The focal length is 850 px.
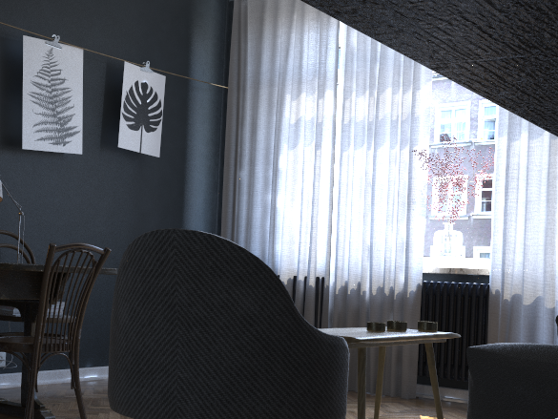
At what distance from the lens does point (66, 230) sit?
17.3ft

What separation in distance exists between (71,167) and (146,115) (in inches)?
27.4

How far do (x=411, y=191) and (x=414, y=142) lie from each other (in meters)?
0.31

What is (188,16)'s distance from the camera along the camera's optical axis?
20.6 ft

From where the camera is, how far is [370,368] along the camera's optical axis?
542cm

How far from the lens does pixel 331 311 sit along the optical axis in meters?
5.68

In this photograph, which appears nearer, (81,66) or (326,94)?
(81,66)

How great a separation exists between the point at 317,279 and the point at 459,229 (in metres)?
0.99

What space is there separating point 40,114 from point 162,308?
3.38 metres

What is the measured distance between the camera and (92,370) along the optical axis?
5391 millimetres

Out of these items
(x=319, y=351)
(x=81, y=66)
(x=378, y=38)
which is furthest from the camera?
(x=81, y=66)

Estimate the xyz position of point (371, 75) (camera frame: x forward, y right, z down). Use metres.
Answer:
(5.63, 0.60, -0.87)

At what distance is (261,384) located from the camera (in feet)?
6.29

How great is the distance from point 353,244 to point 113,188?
64.3 inches

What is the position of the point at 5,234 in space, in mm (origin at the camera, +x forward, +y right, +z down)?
(4785, -1573, 141)

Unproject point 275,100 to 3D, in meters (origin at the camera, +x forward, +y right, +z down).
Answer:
(6.15, -0.03, -0.78)

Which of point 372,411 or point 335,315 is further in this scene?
point 335,315

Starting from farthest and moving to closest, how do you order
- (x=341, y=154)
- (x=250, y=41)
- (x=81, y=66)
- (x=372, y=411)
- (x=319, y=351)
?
(x=250, y=41), (x=341, y=154), (x=81, y=66), (x=372, y=411), (x=319, y=351)

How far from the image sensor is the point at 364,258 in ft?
18.1

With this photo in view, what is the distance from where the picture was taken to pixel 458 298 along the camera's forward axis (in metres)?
5.21

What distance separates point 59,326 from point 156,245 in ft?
11.6

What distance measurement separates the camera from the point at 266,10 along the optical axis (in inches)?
247

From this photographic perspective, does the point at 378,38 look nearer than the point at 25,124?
Yes
